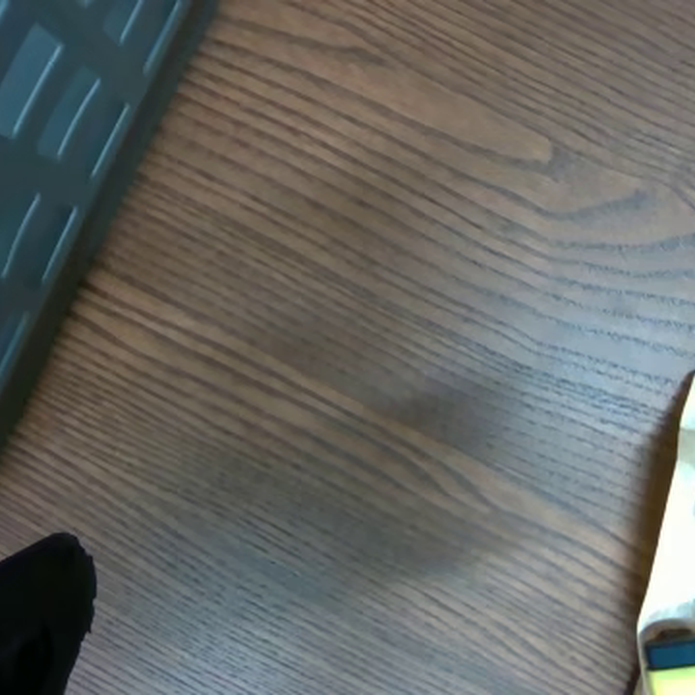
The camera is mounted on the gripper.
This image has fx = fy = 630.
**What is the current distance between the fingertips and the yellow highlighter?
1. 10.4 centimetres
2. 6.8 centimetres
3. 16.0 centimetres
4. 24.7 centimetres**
3. 16.0 centimetres

